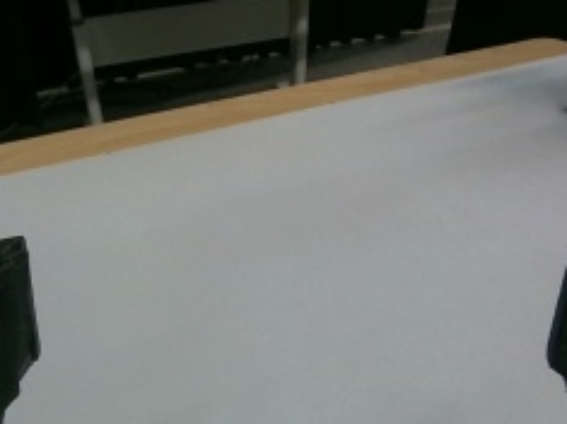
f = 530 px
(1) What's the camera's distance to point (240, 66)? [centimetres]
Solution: 230.1 centimetres
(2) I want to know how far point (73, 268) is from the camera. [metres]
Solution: 0.281 metres
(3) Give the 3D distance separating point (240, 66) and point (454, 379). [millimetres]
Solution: 2203 millimetres
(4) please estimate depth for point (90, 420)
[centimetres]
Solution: 20.5 centimetres
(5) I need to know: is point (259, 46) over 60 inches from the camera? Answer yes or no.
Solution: yes
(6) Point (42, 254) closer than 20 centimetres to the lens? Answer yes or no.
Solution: no
